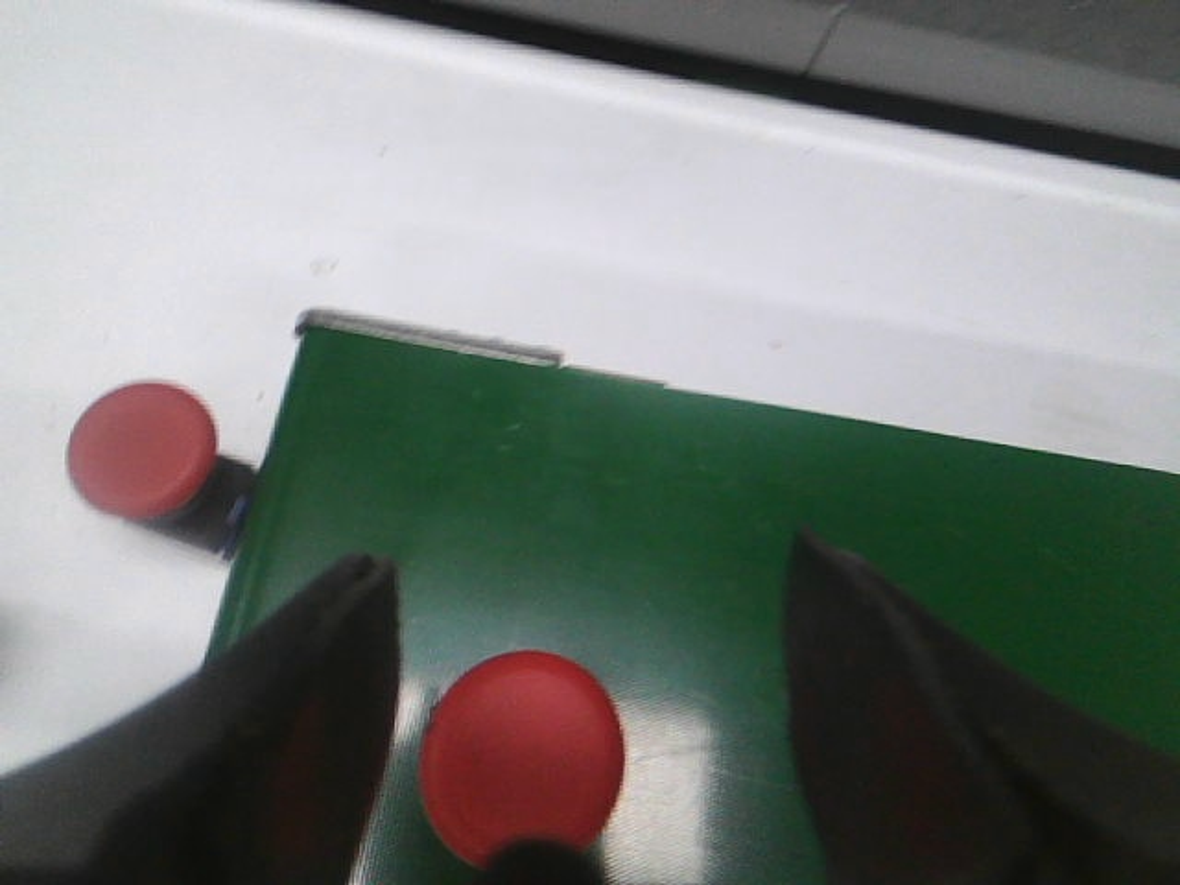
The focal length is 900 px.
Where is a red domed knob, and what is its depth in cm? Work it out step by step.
Position in the image: (522, 747)
Edges: (420, 772), (622, 737)
Size in the image = sqrt((622 - 420)^2 + (772 - 737)^2) = 205 px
True size ≈ 4.1 cm
Distance from the camera = focal length * true size / size in the image = 900 * 4.1 / 205 = 18.0 cm
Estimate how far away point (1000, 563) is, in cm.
26.5
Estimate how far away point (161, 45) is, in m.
0.376
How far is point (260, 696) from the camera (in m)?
0.080
